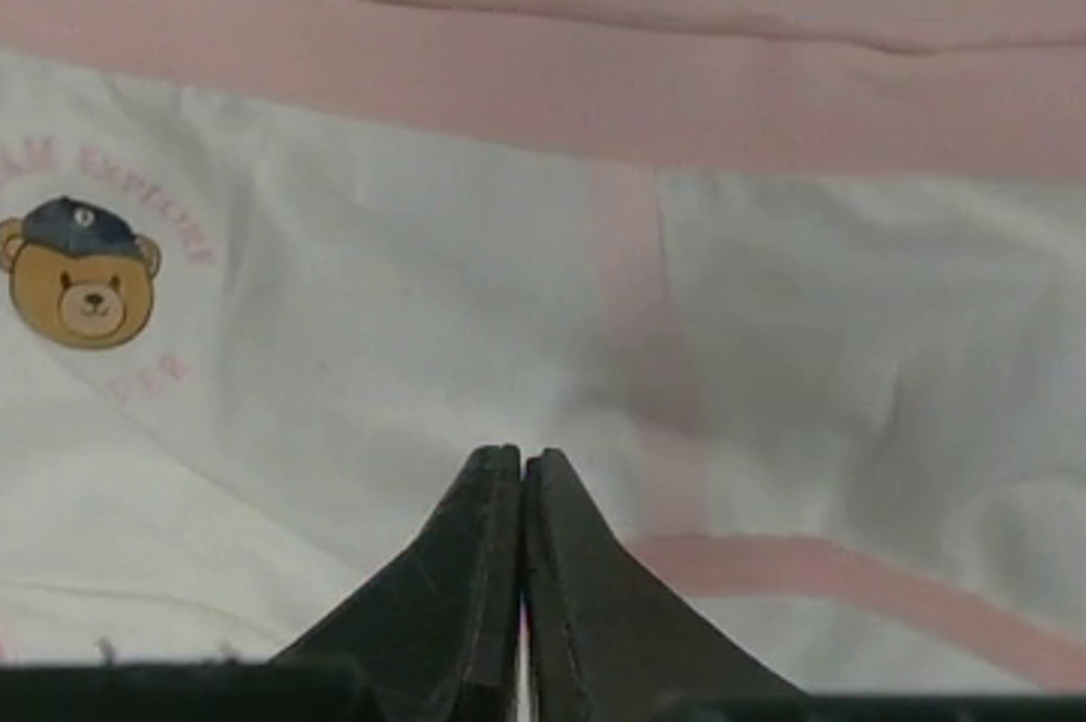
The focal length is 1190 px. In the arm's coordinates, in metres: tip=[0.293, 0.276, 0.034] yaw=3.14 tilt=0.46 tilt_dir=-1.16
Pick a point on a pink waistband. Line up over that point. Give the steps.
Pink waistband: pixel (600, 55)
Spot straight below the gripper: (553, 387)
Offset right in the picture ≈ 0.007 m
Offset up in the picture ≈ 0.049 m
Picture right, in the arm's axes = (cos(yaw), sin(yaw)) = (cos(3.14), sin(3.14)) = (-1.000, 0.002)
Picture up, in the arm's axes = (-sin(yaw), cos(yaw)) = (-0.002, -1.000)
Move = offset right * picture right + offset up * picture up = 0.007 * (-1.000, 0.002) + 0.049 * (-0.002, -1.000) = (-0.007, -0.049) m
Goal = tip + move = (0.293, 0.276) + (-0.007, -0.049) = (0.286, 0.227) m
Distance to move = sqrt((-0.007)^2 + (-0.049)^2) = 0.049 m
Already lined up (within 0.02 m)? 0.049 >= 0.02, so no
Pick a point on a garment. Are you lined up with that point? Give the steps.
Garment: pixel (58, 251)
Spot straight below the gripper: (553, 387)
Offset right in the picture ≈ -0.072 m
Offset up in the picture ≈ 0.017 m
Picture right, in the arm's axes = (cos(yaw), sin(yaw)) = (cos(3.14), sin(3.14)) = (-1.000, 0.002)
Picture up, in the arm's axes = (-sin(yaw), cos(yaw)) = (-0.002, -1.000)
Move = offset right * picture right + offset up * picture up = -0.072 * (-1.000, 0.002) + 0.017 * (-0.002, -1.000) = (0.072, -0.017) m
Goal = tip + move = (0.293, 0.276) + (0.072, -0.017) = (0.365, 0.259) m
Distance to move = sqrt(0.072^2 + (-0.017)^2) = 0.074 m
Lined up (within 0.02 m)? 0.074 >= 0.02, so no
